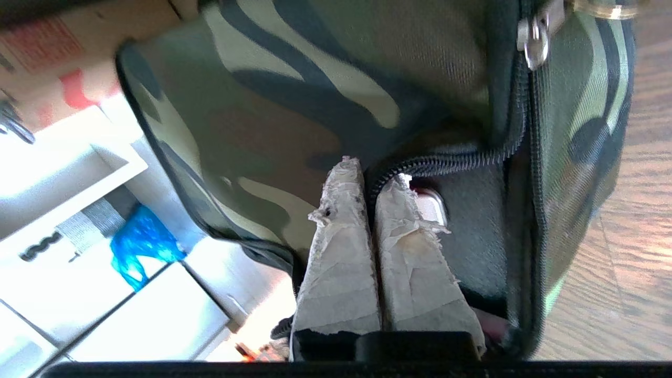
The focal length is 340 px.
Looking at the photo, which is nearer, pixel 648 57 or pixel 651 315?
pixel 648 57

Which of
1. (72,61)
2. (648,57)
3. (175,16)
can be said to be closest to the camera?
(648,57)

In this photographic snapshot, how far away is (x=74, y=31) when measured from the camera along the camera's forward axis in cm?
39.4

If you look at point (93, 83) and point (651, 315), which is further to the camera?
point (93, 83)

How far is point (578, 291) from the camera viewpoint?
0.338 meters

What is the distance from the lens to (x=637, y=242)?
0.894 ft

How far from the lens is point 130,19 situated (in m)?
0.449

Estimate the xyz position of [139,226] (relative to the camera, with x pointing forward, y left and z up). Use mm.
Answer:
(1520, 897, -160)

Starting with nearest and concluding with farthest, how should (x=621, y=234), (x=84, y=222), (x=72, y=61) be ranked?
(x=621, y=234)
(x=72, y=61)
(x=84, y=222)

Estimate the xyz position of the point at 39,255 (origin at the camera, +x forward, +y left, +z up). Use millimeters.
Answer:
(1449, 1294, -281)

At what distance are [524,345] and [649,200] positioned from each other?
179 millimetres

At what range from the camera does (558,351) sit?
41.4 centimetres

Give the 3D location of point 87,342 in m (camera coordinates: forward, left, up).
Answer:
(1.586, 1.187, -0.721)

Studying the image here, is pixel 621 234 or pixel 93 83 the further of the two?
pixel 93 83

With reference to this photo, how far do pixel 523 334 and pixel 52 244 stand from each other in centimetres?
188.3

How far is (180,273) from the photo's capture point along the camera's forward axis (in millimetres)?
1810

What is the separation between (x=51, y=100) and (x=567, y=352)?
703 millimetres

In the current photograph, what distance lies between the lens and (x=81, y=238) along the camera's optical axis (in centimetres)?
143.6

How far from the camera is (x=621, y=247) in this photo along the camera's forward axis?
0.282 m

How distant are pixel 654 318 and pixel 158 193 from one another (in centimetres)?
144.2

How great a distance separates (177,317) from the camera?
181.8 centimetres

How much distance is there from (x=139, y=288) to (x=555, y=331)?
169.5 centimetres

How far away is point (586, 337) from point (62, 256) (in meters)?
1.888
